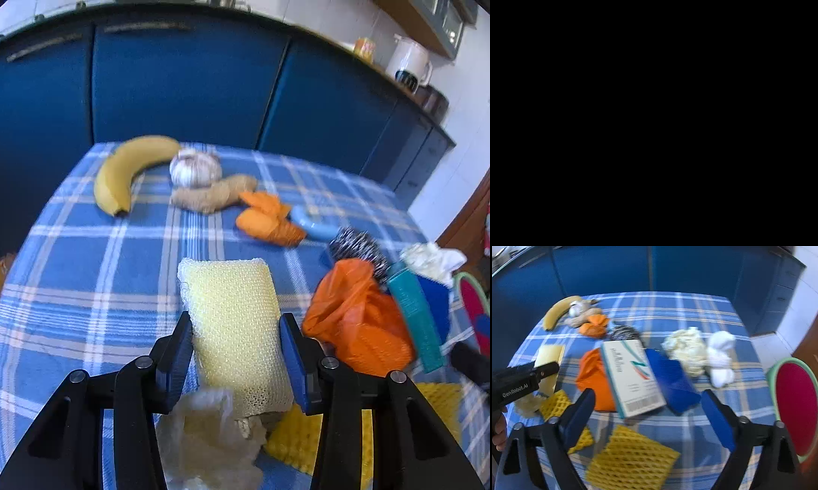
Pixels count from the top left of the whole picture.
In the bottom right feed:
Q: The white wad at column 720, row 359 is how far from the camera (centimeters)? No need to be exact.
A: 17 centimeters
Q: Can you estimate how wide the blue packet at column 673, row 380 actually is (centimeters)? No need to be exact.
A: 3 centimeters
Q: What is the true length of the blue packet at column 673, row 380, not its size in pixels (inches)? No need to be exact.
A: 3 inches
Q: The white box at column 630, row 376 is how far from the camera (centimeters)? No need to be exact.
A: 15 centimeters
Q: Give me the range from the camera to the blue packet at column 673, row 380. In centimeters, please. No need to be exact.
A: 15 centimeters
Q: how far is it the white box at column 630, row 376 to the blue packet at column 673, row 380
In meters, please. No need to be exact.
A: 0.05 meters
